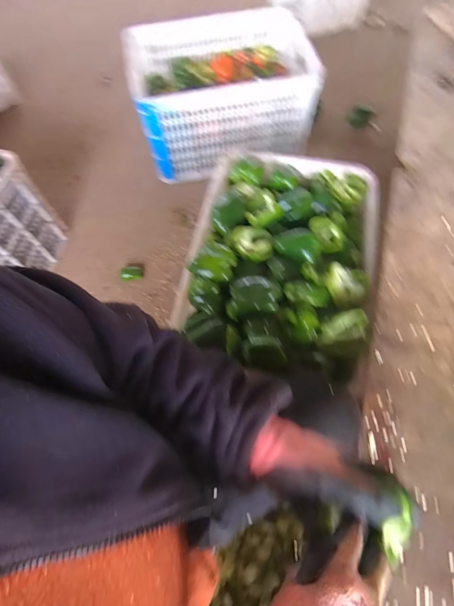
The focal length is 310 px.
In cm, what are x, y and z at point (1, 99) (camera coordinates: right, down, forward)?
(-86.0, -77.5, 123.1)

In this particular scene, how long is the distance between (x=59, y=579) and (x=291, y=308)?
0.440 m

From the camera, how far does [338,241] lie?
2.022 feet

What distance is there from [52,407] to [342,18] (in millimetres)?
1750

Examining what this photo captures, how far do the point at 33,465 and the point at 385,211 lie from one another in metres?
0.619

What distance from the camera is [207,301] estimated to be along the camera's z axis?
0.583 meters

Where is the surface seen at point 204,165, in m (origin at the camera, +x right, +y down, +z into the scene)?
(-0.074, -0.450, 1.042)

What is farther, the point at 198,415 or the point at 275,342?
the point at 275,342

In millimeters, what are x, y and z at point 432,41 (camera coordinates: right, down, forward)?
(433, -549, 661)

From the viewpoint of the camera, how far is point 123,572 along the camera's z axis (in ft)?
0.650

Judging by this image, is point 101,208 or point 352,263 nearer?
point 352,263

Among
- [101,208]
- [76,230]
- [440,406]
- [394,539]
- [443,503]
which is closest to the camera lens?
[394,539]

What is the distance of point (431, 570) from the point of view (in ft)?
1.161

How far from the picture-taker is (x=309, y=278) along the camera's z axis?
1.786 feet

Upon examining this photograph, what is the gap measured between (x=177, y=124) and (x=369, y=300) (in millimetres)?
727

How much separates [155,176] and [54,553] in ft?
3.536

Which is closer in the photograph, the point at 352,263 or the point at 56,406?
the point at 56,406

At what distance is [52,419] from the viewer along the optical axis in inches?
7.24

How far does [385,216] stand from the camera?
0.567 metres

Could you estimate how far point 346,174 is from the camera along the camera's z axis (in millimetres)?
689

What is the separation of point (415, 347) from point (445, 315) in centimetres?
7.4

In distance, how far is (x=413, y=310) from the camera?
1.577 ft

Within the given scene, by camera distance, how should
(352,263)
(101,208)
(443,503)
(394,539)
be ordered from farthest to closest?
1. (101,208)
2. (352,263)
3. (443,503)
4. (394,539)
